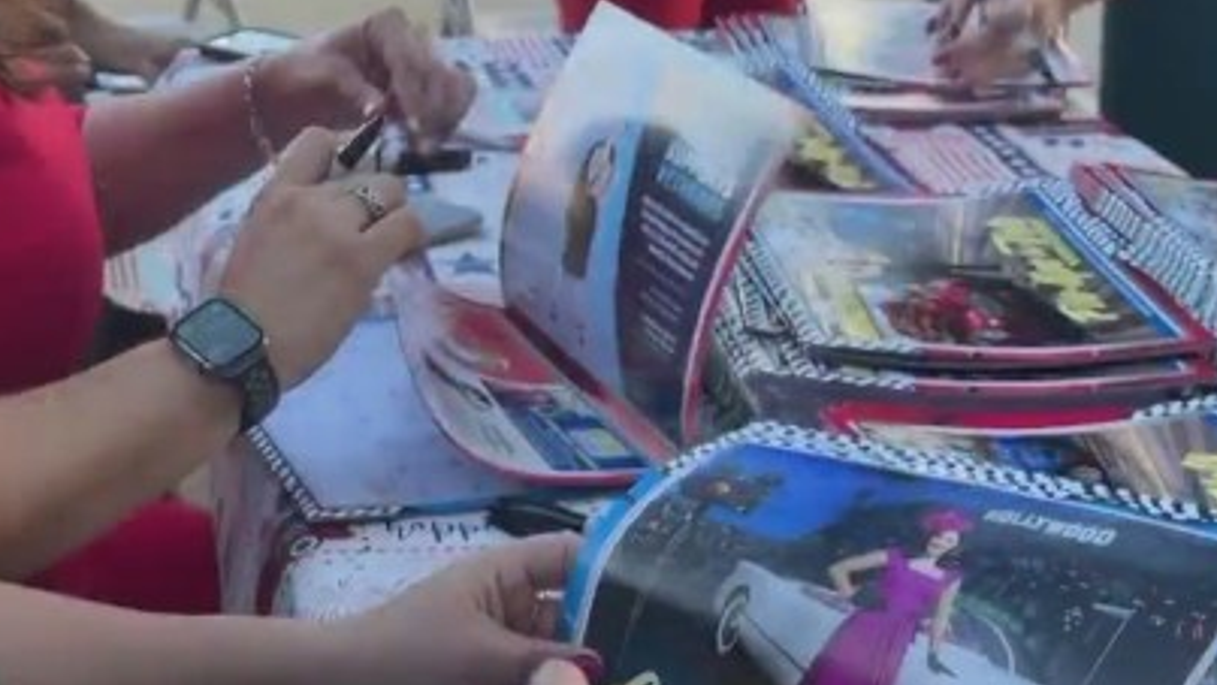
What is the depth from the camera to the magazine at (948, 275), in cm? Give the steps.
Opposite edges: (747, 241), (1205, 340)
Actual size across the view: about 34.8 cm
Apparent size = sqrt((1205 - 747)^2 + (340 - 241)^2) = 469 px
Focal length: about 2240 px
Distance = focal length * actual size / apparent size = 2240 * 34.8 / 469 = 166.2 cm
